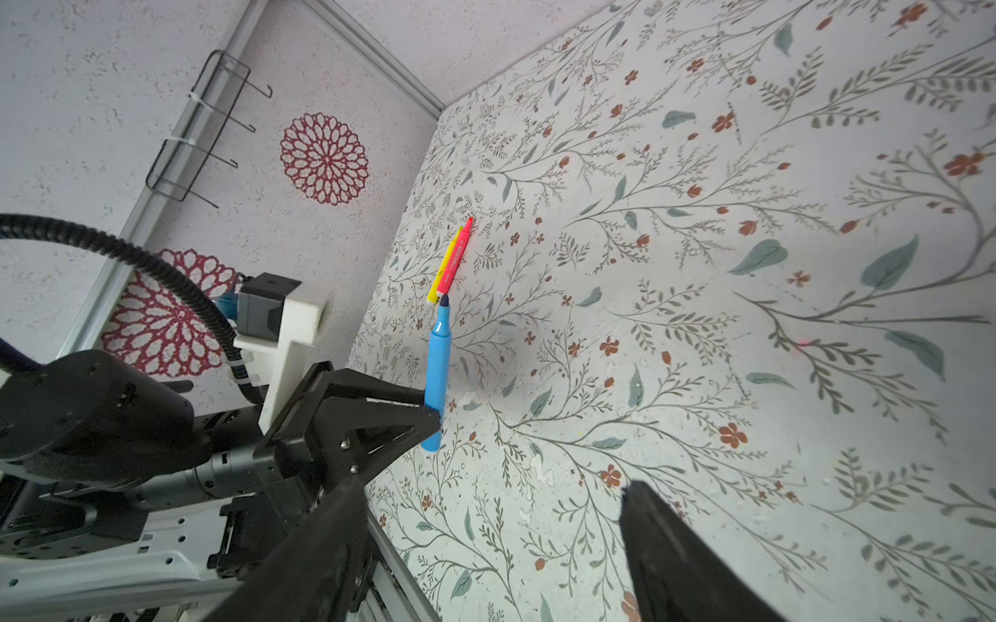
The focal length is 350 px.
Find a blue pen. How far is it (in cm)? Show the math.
Location: (441, 338)
Opposite edges: (430, 451), (444, 294)
Apparent span = sqrt((444 - 430)**2 + (451 - 294)**2) = 158 px
Actual span ~ 11.5 cm
Distance = focal length * actual span / apparent span = 350 * 11.5 / 158 = 25.5 cm
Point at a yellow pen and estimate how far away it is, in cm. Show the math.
Location: (447, 255)
Opposite edges: (430, 303), (453, 238)
Apparent span = sqrt((453 - 430)**2 + (303 - 238)**2) = 69 px
Actual span ~ 10.0 cm
Distance = focal length * actual span / apparent span = 350 * 10.0 / 69 = 50.7 cm
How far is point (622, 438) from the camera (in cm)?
26.7
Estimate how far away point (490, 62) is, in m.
0.68
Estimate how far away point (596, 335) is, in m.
0.31
